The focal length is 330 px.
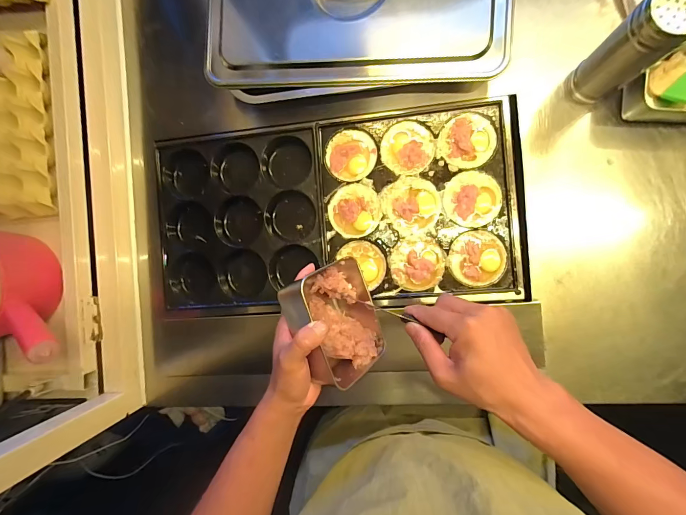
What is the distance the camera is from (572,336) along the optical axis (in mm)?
485

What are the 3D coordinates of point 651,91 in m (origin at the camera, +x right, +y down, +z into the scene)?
(0.436, -0.234, 0.467)

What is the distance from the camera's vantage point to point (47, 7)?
20.53 inches

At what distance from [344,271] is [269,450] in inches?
8.84

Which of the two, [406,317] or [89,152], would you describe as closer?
[406,317]

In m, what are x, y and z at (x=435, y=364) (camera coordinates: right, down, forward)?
(0.090, 0.104, 0.321)

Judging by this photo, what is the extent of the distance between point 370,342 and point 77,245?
48.7 centimetres

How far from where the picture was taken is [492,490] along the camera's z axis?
0.934ft

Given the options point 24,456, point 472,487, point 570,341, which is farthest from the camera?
point 570,341

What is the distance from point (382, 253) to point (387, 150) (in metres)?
0.16

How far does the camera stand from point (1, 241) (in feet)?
1.53

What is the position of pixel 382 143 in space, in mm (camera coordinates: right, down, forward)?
(60, -173, 504)

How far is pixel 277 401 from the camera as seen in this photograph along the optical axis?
0.36 m

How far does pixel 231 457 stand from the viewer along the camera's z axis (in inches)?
14.19

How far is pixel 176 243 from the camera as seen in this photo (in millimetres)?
566

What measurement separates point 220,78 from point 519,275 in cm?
54.0

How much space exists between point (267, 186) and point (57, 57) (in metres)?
0.39

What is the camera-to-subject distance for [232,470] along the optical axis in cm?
35.1

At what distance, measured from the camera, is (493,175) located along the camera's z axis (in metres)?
0.48

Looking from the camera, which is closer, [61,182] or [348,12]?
[348,12]

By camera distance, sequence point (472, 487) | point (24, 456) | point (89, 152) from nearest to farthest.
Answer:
1. point (472, 487)
2. point (24, 456)
3. point (89, 152)

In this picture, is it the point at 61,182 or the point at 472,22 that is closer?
the point at 472,22

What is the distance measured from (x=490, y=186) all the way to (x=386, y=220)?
157 mm
